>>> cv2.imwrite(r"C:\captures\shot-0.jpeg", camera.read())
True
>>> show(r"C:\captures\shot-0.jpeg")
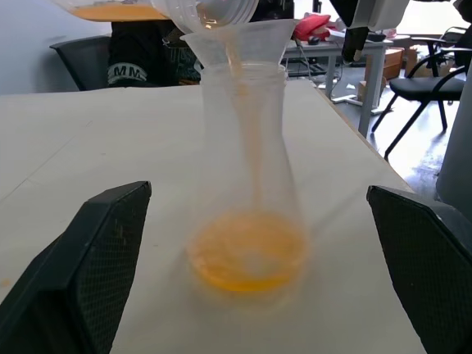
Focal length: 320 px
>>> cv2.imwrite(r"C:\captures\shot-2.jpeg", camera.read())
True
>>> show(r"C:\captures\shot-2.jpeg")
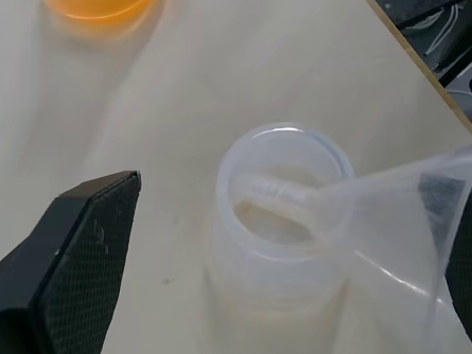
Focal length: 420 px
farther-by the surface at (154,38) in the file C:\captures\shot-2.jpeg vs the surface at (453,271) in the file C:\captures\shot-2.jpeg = 23.1 cm
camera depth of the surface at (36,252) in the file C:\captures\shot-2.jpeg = 6.5 cm
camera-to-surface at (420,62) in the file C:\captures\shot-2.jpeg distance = 30.9 cm
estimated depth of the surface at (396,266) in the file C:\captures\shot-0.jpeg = 8.5 cm
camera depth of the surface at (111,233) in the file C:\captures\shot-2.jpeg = 8.3 cm
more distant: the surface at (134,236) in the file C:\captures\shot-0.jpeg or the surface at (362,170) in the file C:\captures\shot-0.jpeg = the surface at (362,170) in the file C:\captures\shot-0.jpeg
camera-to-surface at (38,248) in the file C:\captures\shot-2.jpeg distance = 6.6 cm
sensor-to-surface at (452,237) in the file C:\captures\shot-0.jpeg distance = 6.5 cm
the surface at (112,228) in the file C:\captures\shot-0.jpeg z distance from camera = 7.0 cm
